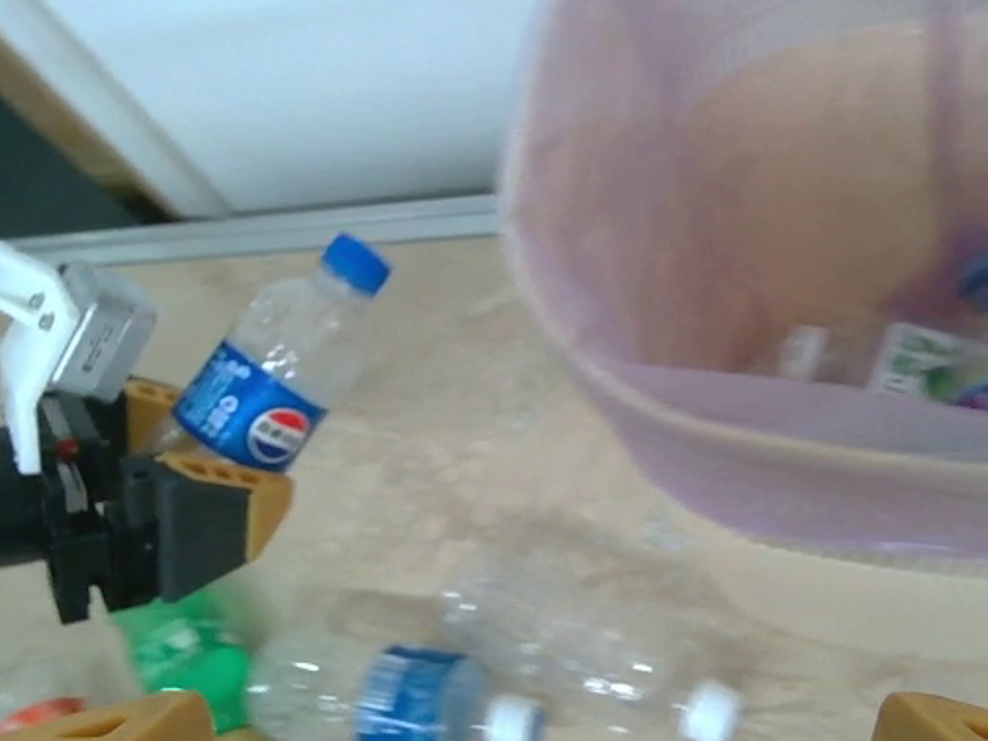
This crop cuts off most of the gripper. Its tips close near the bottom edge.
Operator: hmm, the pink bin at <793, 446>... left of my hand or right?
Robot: right
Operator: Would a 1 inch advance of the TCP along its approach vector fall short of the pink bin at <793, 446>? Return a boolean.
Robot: true
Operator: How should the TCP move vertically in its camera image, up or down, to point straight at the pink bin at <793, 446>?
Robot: up
